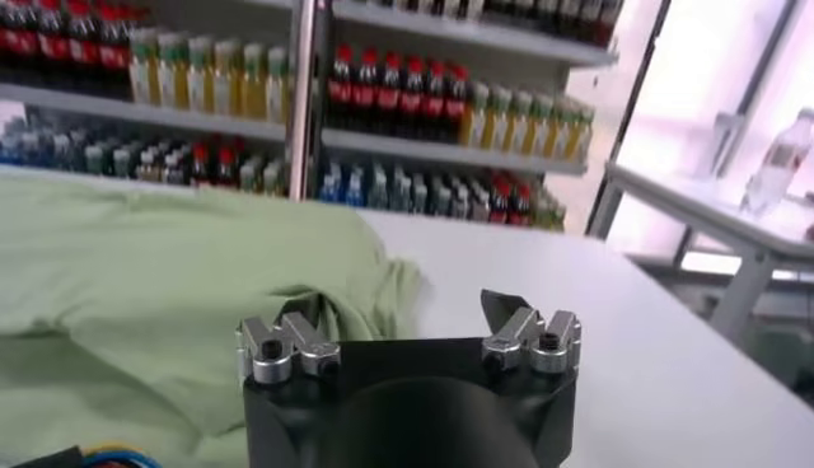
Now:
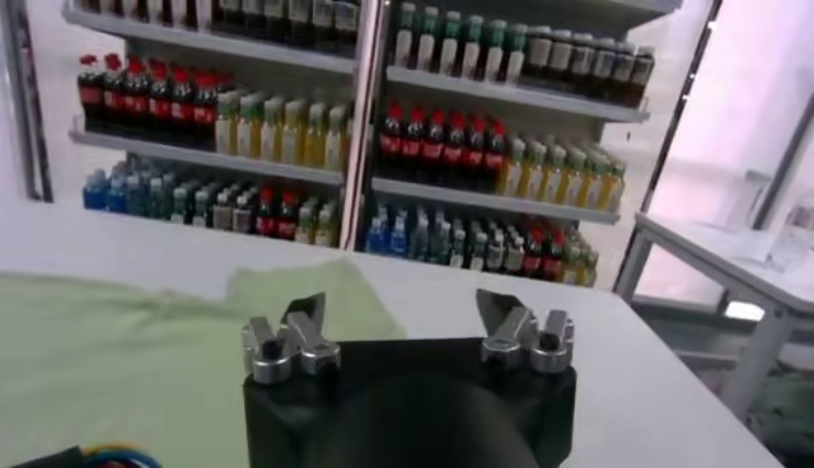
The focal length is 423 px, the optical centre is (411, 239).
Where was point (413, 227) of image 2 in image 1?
[370, 185]
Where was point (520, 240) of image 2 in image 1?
[485, 197]
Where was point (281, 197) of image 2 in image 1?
[218, 155]
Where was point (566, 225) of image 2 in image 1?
[532, 180]
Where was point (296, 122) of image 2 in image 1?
[229, 66]
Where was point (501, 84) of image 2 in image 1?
[462, 21]
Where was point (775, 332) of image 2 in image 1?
[754, 277]
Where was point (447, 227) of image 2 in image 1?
[407, 184]
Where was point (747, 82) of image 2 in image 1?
[709, 27]
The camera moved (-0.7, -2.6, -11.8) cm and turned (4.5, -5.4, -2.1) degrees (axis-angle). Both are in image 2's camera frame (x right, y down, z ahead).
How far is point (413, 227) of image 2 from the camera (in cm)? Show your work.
Same point in image 1: (370, 185)
Lens distortion: small
Corrected for the turn = (370, 185) rotated by (-4.5, 5.4, 2.1) degrees = (412, 218)
Parallax in y = 218 - 227 = -9 px, too small to triangulate
Estimated depth ≈ 152.7 cm
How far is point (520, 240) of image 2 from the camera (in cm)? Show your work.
Same point in image 1: (485, 197)
Lens distortion: small
Corrected for the turn = (485, 197) rotated by (-4.5, 5.4, 2.1) degrees = (527, 233)
Parallax in x = 527 - 520 = 7 px, too small to triangulate
Estimated depth ≈ 151.4 cm
